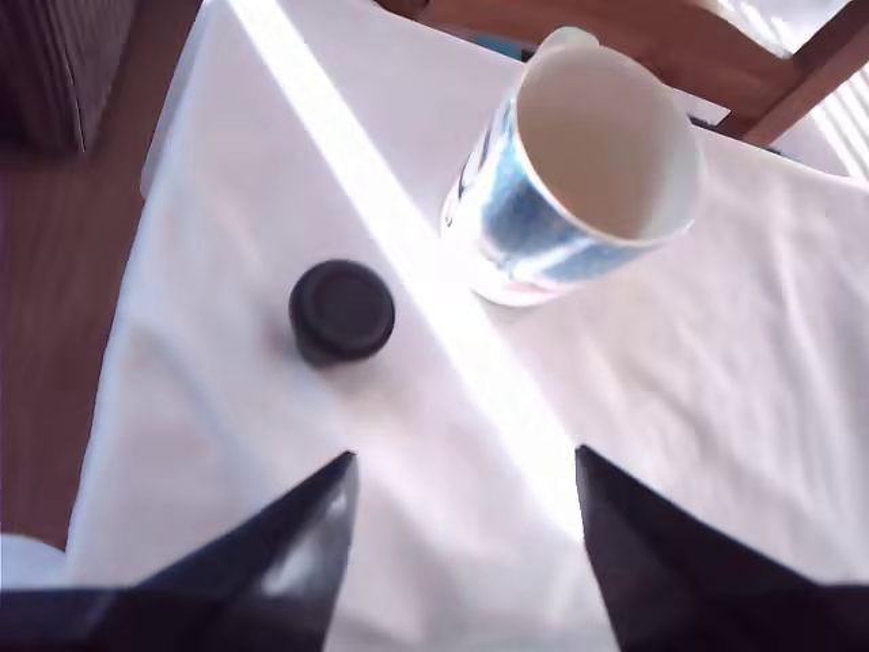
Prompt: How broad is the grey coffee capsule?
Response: ~37 millimeters

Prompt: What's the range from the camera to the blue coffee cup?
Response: ~272 millimeters

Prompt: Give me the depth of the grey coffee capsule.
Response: ~214 millimeters

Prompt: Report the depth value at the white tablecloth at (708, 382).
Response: ~307 millimeters

